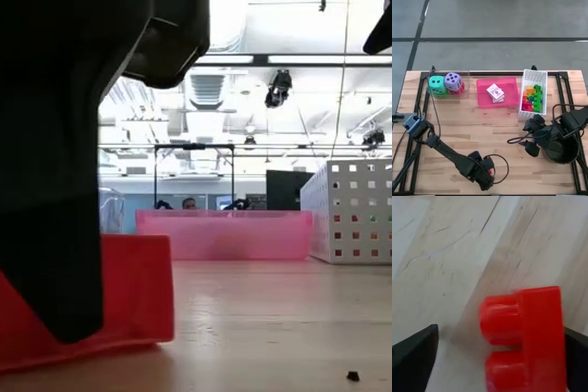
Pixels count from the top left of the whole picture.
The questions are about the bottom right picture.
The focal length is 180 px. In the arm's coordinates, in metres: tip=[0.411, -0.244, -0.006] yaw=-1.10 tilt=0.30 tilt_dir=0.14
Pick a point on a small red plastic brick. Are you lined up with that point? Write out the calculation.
Small red plastic brick: at (527, 343)
Going straight down, the gripper lands at: (495, 330)
Offset right in the image ≈ 0.009 m
Offset up in the image ≈ 0.001 m
Image right, in the arm's axes = (cos(yaw), sin(yaw)) = (cos(-1.10), sin(-1.10)) = (0.454, -0.891)
Image up, in the arm's axes = (-sin(yaw), cos(yaw)) = (0.891, 0.454)
Move = offset right × image right + offset up × image up = 0.009 × (0.454, -0.891) + 0.001 × (0.891, 0.454) = (0.005, -0.008) m
Target = tip + move = (0.411, -0.244) + (0.005, -0.008) = (0.416, -0.252) m
Distance to move = √(0.005² + (-0.008)²) = 0.009 m
Lined up (within 0.02 m)? 0.009 < 0.02, so yes
